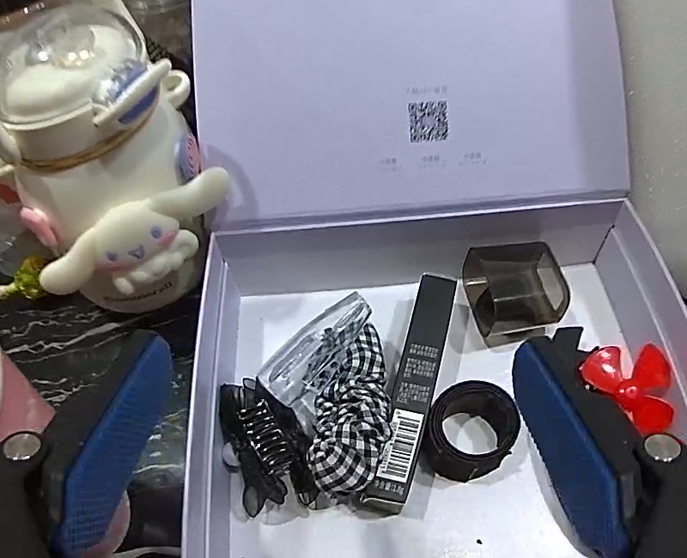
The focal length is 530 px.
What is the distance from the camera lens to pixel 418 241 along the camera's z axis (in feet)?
0.874

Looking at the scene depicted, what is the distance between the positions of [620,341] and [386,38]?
8.08 inches

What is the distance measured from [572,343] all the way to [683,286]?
97 millimetres

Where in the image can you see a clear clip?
(313,346)

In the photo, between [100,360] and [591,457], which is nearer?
[591,457]

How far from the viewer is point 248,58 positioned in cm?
23.3

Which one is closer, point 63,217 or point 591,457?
point 591,457

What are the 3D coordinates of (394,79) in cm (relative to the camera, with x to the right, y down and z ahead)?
(2.5, -9.4, 23.6)

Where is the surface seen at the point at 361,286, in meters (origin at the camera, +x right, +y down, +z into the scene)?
(0.010, 0.004, 0.292)

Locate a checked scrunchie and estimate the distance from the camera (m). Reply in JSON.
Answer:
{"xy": [352, 423], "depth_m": 0.207}

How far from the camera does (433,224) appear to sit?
257mm

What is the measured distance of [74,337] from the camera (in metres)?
0.287

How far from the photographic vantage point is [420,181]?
24.8 cm

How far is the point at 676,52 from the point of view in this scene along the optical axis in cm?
21.1

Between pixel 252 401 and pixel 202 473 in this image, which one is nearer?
pixel 202 473

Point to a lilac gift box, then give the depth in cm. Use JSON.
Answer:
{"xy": [665, 303], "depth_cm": 22.5}

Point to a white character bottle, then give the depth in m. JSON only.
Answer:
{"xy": [90, 166], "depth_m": 0.202}

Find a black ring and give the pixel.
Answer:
[468,427]

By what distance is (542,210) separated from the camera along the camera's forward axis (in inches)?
10.01

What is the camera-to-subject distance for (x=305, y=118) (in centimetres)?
24.0

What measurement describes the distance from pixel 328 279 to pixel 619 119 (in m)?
0.180

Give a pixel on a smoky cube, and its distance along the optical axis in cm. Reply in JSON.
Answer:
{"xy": [511, 294], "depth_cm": 24.8}

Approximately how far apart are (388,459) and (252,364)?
93 millimetres
